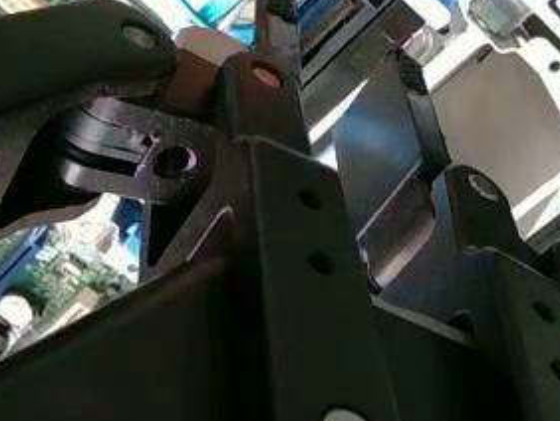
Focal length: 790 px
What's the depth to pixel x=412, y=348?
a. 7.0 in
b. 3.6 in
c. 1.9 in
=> b
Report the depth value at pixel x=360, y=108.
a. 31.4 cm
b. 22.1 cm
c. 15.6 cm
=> c
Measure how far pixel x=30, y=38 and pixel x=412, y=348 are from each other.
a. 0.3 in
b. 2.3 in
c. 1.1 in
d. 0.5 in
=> b
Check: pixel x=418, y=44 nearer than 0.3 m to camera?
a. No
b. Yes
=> b
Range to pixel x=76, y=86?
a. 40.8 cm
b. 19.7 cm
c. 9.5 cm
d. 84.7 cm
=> c
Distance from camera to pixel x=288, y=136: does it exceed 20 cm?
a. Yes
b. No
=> b
